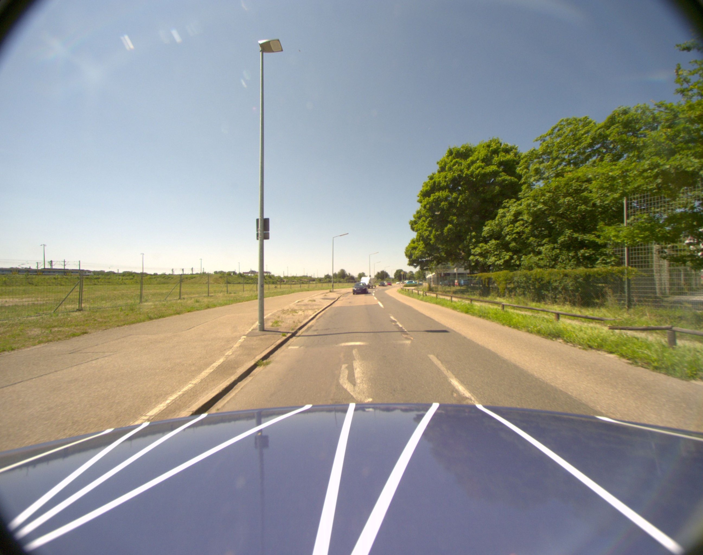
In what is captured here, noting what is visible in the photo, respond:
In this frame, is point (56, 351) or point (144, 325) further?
point (144, 325)

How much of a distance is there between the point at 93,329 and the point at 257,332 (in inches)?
219

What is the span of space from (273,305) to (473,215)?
18067 mm

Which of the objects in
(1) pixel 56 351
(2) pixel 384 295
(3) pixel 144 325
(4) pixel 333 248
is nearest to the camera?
(1) pixel 56 351

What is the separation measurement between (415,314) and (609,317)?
6302 millimetres

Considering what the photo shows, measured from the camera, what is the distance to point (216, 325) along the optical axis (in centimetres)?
880

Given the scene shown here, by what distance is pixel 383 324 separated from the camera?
8928 mm

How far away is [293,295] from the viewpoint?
26.5 meters

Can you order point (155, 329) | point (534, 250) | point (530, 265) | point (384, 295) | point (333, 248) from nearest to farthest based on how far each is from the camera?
1. point (155, 329)
2. point (530, 265)
3. point (534, 250)
4. point (384, 295)
5. point (333, 248)

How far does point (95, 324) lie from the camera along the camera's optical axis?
28.3 ft

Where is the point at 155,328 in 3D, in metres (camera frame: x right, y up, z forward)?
(-6.54, -1.60, 8.19)

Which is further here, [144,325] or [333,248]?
[333,248]

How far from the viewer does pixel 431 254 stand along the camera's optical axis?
2715cm

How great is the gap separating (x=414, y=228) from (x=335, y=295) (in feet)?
41.1

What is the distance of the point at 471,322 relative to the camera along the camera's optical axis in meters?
9.12

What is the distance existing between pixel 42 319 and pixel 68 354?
6781 millimetres

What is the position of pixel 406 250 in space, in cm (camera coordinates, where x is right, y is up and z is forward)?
(642, 356, 2937)

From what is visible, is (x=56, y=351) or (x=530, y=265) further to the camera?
(x=530, y=265)

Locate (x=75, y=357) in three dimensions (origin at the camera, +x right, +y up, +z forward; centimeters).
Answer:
(-587, -164, 523)

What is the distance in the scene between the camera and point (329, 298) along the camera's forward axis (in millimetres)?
24129

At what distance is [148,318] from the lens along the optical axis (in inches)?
354

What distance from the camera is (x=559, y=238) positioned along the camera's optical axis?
1413 centimetres

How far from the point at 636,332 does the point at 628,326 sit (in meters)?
0.36
